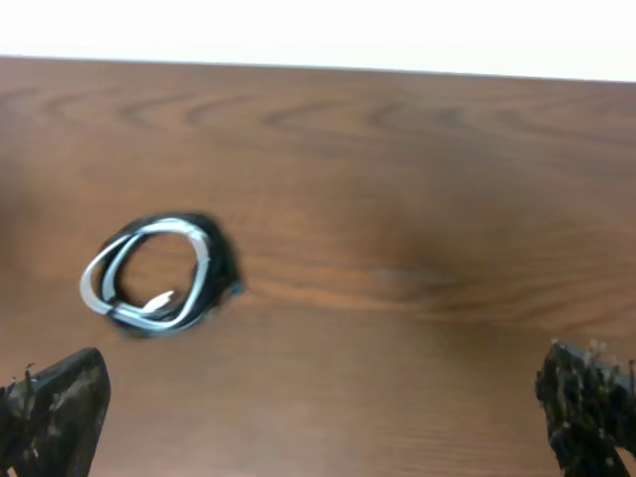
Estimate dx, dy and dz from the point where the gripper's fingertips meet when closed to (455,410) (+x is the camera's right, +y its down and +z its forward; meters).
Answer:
(0.124, 0.119, 0.290)

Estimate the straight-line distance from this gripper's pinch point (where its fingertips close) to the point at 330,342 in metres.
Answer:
0.332

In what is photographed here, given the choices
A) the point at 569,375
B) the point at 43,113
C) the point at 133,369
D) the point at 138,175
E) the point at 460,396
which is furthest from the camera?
the point at 43,113

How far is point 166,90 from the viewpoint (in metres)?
0.595

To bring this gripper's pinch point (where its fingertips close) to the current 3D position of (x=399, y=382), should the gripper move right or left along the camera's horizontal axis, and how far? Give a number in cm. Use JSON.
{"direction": "right", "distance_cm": 7.6}

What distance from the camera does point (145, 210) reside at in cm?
50.3

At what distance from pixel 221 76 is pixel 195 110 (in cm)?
7.0

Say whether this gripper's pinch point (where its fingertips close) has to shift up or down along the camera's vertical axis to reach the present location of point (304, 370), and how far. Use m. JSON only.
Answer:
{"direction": "down", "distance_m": 0.091}

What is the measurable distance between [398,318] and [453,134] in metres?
0.250

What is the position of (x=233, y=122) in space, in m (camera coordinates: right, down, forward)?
(-0.110, -0.151, 0.560)

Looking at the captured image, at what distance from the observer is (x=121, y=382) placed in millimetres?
411

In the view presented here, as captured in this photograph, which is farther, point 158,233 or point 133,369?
point 158,233

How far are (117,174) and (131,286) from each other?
0.519 ft

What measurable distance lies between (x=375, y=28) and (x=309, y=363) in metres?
0.408

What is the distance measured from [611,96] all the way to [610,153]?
97 mm

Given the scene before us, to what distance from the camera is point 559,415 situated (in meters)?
0.088

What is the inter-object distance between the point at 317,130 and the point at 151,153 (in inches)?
8.35

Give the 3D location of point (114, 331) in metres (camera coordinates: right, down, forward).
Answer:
(-0.207, 0.095, 0.435)

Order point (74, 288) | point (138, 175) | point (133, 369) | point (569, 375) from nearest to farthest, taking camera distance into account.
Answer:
point (569, 375), point (133, 369), point (74, 288), point (138, 175)

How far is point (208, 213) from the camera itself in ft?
1.625

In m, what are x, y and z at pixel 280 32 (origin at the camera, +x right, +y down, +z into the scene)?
(-0.049, -0.265, 0.550)

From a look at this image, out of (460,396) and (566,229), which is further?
(566,229)

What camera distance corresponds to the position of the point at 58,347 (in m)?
0.430

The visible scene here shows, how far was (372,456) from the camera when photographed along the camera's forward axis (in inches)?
14.62

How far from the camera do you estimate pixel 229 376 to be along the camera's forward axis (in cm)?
40.9

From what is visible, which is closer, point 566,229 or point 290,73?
point 566,229

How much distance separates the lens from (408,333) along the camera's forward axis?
1.379 feet
